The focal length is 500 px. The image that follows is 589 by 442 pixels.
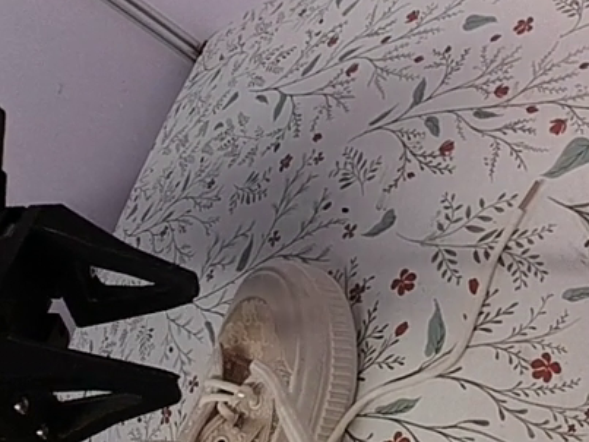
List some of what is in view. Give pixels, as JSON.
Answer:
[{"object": "white lace", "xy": [300, 441]}]

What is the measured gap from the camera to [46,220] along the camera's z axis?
20.8 cm

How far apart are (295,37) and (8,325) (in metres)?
0.484

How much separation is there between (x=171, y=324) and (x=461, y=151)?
318mm

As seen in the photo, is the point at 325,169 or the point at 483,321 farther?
the point at 325,169

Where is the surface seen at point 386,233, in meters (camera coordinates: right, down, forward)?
(0.059, 0.008, 0.318)

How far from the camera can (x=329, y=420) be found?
0.262 m

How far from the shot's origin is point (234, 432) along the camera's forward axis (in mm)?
260

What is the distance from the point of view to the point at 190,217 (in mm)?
547

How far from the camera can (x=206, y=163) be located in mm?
580

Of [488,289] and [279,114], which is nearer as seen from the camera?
[488,289]

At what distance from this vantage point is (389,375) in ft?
0.871

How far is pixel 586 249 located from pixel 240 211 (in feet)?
1.057

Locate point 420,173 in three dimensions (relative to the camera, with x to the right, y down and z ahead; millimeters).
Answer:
(82, -32, 319)

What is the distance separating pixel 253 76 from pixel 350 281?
0.368m

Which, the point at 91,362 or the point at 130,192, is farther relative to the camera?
the point at 130,192

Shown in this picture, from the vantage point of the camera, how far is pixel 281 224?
16.06 inches

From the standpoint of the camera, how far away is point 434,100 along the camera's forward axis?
342mm
